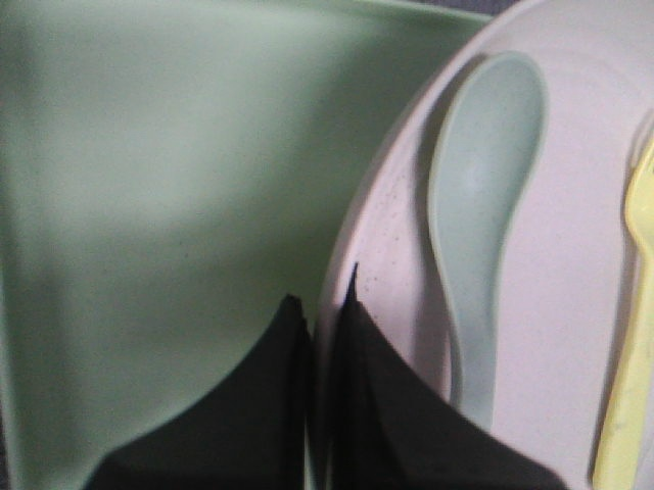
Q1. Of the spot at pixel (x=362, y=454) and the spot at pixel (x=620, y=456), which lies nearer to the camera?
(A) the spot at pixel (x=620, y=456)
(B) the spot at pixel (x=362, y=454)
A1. B

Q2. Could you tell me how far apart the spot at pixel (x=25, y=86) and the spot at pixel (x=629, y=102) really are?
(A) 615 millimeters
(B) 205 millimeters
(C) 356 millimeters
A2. B

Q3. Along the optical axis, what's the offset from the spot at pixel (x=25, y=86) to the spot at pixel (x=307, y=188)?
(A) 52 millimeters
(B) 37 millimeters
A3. A

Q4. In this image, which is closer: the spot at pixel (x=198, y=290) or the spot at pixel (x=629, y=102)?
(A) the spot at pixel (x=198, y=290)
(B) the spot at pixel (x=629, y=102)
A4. A

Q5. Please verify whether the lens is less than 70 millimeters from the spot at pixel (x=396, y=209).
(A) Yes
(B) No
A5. B

